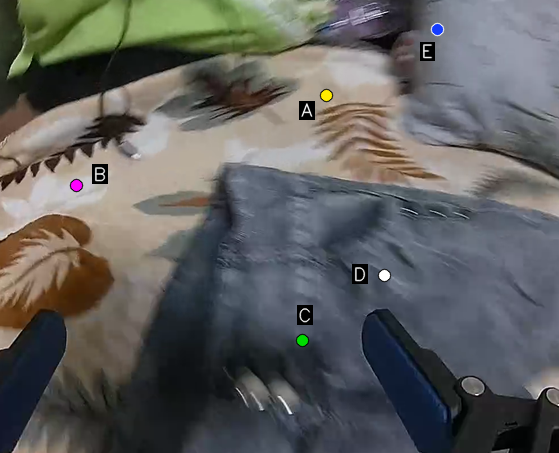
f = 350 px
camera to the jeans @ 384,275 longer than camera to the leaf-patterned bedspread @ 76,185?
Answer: no
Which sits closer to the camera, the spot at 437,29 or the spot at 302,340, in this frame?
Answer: spot at 302,340
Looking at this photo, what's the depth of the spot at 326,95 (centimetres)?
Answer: 41.4
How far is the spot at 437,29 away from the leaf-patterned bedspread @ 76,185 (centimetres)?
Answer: 46.8
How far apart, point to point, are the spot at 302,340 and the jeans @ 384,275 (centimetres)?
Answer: 7.7
